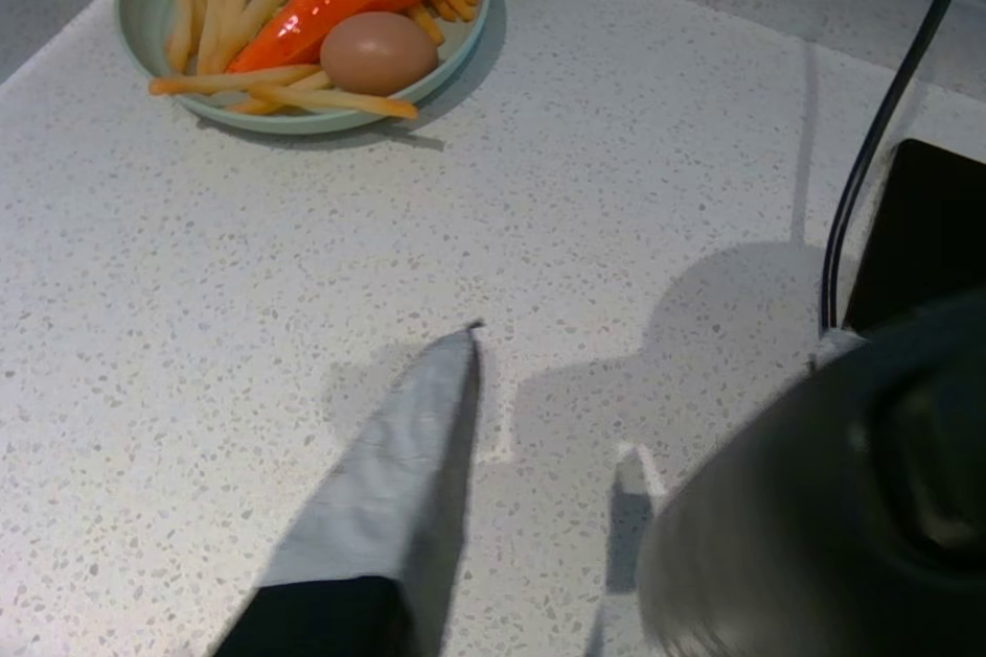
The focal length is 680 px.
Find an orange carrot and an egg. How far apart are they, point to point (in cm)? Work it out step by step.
Orange carrot: at (288, 43), depth ≈ 36.0 cm
Egg: at (381, 55), depth ≈ 34.7 cm
Offset across the image ≈ 5.6 cm
Depth offset = 36.0 - 34.7 = 1.3 cm
Total distance = sqrt(offset across the image^2 + depth offset^2) = sqrt(5.6^2 + 1.3^2) = 5.7 cm
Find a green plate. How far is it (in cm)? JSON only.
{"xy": [143, 38], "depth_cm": 36.6}
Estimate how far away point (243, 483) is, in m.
0.289
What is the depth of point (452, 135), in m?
0.374
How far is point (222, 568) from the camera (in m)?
0.274
